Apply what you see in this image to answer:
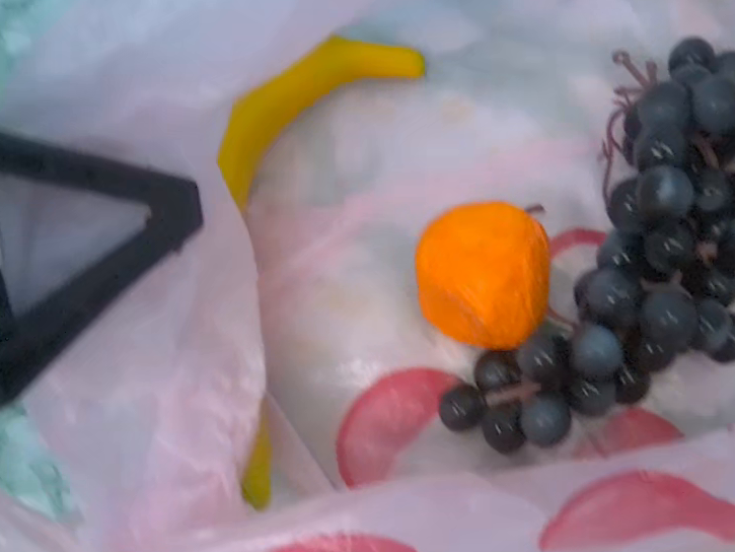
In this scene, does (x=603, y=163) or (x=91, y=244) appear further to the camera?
(x=603, y=163)

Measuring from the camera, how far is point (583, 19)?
0.310m

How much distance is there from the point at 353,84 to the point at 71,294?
172 millimetres

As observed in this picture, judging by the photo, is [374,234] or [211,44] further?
[374,234]

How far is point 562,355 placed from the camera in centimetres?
23.2

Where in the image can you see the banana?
(297, 86)

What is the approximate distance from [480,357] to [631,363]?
54 millimetres

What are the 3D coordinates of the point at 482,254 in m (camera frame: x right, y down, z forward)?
(0.040, -0.006, 0.227)

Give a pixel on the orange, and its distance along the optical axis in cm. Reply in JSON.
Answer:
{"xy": [483, 272], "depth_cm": 22.6}

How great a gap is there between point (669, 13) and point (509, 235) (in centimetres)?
15.2

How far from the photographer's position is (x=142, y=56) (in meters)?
0.192

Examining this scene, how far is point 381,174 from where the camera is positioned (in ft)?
1.002

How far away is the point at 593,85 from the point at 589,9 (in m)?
0.037

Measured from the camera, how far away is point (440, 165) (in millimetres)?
301

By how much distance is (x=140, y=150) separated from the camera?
0.666 feet

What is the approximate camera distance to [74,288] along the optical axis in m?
0.193

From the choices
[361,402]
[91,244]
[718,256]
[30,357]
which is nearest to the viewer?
[30,357]

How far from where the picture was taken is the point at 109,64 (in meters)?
0.191

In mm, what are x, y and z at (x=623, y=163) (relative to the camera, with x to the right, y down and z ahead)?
(112, -44, 284)
